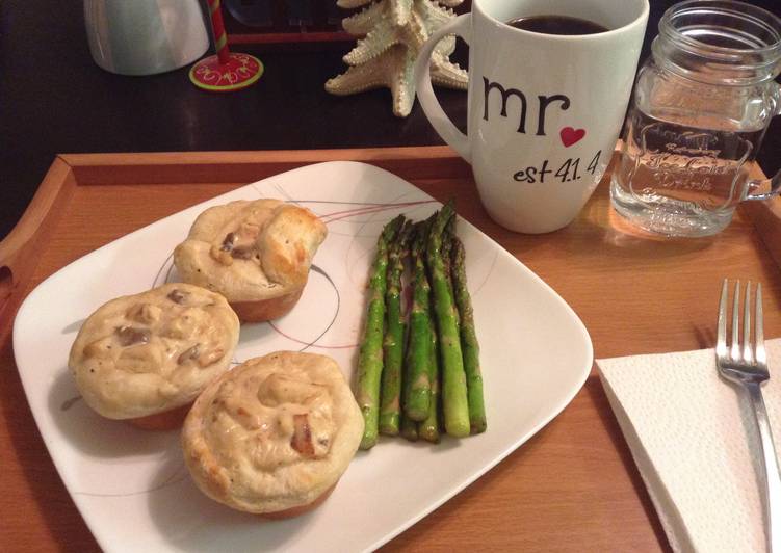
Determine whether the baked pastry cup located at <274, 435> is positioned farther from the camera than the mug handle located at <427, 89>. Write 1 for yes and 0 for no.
0

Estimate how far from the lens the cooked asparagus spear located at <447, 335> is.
about 47.2 centimetres

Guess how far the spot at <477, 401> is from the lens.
about 44.5 centimetres

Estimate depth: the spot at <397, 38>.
about 62.5 centimetres

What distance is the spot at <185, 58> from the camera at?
about 74.0 centimetres

